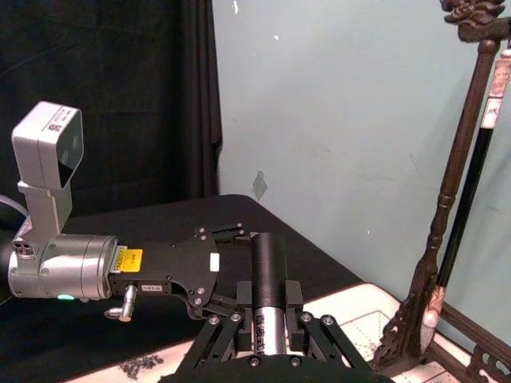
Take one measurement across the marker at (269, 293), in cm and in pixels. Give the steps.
True size ≈ 1.7 cm
Edges: (252, 293), (285, 293)
Apparent size = 285 - 252 = 33 px
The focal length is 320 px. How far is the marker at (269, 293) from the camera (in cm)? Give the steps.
Depth = focal length × true size / apparent size = 320 × 1.7 / 33 = 16.5 cm
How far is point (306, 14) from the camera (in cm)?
54.9
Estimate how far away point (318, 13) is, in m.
0.52
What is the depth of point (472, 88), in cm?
23.8
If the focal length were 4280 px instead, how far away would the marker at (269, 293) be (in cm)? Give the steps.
Depth = focal length × true size / apparent size = 4280 × 1.7 / 33 = 220.5 cm
